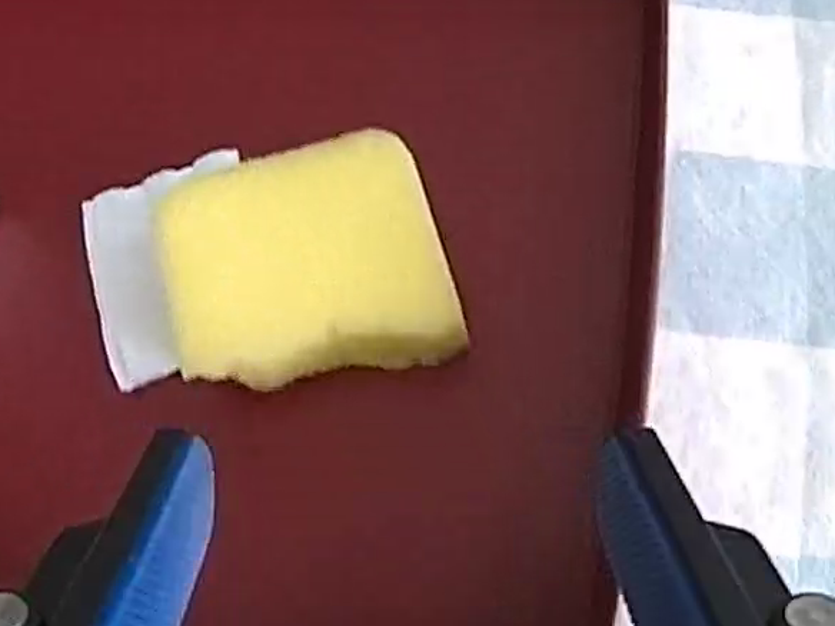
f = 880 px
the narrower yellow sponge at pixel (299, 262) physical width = 6.4 centimeters
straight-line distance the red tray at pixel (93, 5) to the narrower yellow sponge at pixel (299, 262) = 14.5 centimeters
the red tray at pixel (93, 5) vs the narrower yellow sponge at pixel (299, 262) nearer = the narrower yellow sponge
